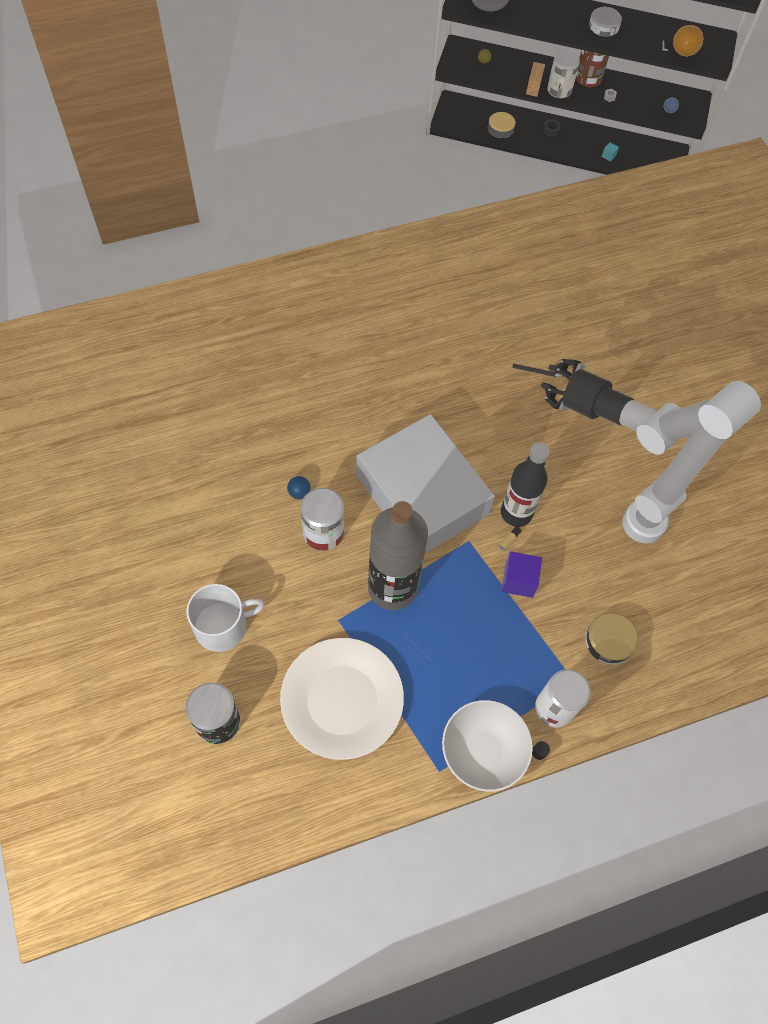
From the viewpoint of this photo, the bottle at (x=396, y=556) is 4.7 feet away.
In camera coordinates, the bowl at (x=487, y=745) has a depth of 5.1 feet.
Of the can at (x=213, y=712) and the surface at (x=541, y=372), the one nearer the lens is the can at (x=213, y=712).
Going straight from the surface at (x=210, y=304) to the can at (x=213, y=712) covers 2.8 feet.
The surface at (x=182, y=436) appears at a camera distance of 5.9 feet.
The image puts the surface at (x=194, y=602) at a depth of 5.2 feet.
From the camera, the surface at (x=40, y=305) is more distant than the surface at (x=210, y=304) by 2.6 feet.
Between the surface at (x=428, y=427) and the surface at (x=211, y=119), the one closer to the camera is the surface at (x=428, y=427).
